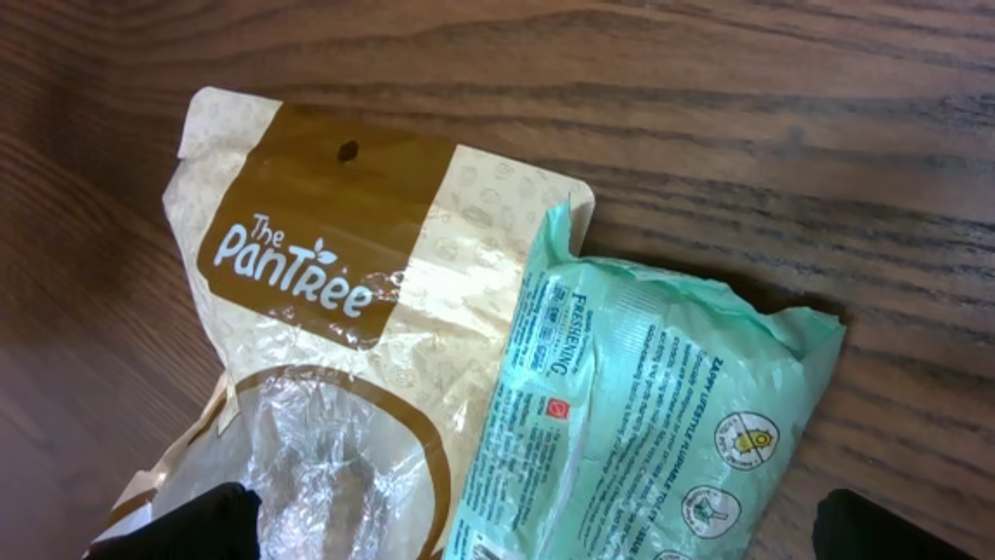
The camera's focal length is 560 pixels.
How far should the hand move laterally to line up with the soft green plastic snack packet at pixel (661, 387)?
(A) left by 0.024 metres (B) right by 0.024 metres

B

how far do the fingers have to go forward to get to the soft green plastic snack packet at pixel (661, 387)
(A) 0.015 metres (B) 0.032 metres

B

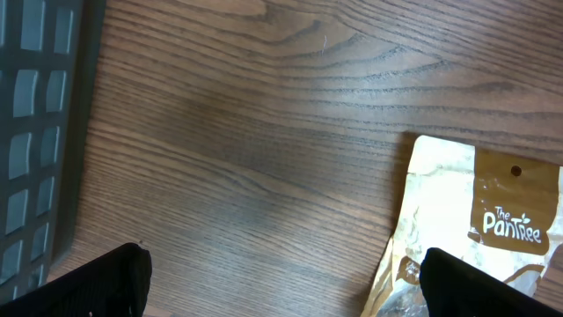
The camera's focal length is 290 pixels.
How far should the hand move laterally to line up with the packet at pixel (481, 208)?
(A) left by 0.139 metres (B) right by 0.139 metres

B

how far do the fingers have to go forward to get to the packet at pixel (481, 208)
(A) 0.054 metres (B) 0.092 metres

B

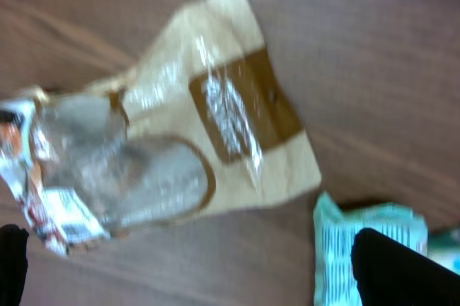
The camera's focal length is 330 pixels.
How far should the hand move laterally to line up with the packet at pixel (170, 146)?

left by 0.020 metres

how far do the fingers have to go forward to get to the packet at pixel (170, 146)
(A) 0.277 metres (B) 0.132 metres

B

